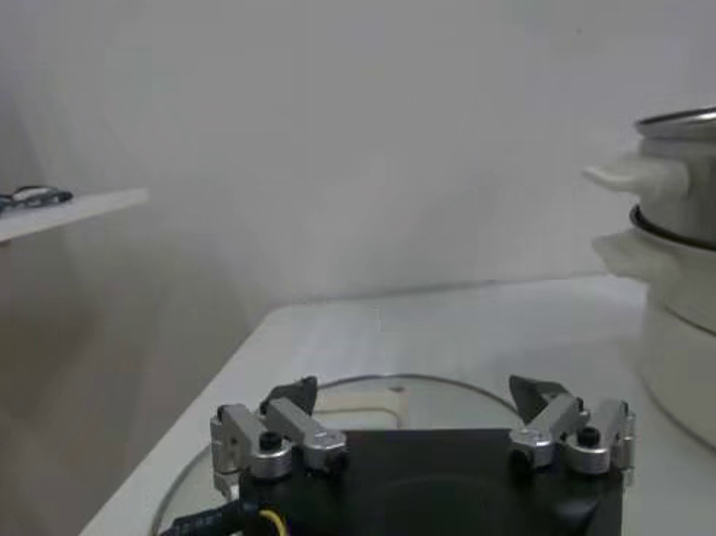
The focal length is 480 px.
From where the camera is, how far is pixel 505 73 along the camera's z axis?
61.2 cm

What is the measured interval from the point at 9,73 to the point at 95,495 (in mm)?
743

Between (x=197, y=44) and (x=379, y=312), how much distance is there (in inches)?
17.31

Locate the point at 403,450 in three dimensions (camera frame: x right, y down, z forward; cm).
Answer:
(1.6, 6.3, 16.4)

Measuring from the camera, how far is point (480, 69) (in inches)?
24.21

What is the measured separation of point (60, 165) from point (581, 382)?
2.526ft

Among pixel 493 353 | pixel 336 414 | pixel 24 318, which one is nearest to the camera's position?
pixel 336 414

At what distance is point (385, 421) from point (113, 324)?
655mm

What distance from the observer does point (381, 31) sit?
2.038 ft

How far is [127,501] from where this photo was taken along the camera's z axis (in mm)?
372

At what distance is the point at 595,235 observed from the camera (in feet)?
2.137

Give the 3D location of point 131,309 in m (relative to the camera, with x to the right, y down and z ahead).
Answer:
(-0.364, 0.067, 0.798)

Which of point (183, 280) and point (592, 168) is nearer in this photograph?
point (592, 168)

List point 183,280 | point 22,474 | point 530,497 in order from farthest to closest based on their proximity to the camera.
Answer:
point 22,474 → point 183,280 → point 530,497

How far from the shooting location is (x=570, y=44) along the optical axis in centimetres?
58.9

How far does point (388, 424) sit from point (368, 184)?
433 millimetres

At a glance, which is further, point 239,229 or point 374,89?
point 239,229

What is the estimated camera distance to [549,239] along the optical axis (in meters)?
0.663

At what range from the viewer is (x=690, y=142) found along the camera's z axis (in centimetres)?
26.9

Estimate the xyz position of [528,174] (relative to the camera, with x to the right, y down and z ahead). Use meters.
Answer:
(0.234, -0.129, 0.643)

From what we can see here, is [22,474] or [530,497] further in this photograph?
[22,474]

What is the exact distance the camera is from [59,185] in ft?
2.475

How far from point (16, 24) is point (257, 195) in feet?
1.316
